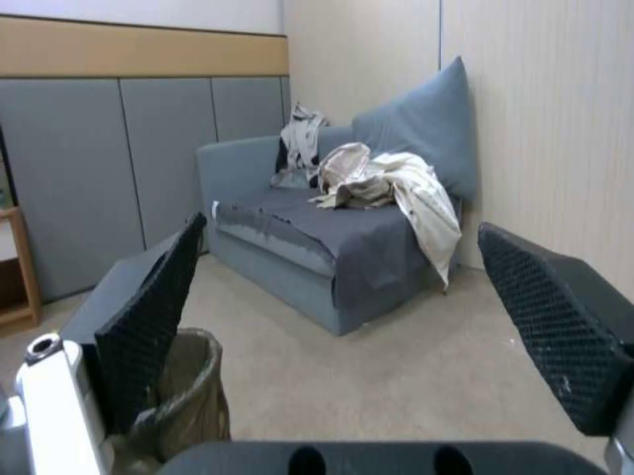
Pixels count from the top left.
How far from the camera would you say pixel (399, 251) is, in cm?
About 113.7 cm.
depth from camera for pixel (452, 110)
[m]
About 1.290 m.
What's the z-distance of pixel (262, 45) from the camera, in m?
About 2.217 m.
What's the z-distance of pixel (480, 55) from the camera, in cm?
About 127.4 cm.
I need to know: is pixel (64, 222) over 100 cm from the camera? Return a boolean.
True
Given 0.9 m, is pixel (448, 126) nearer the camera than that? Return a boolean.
False
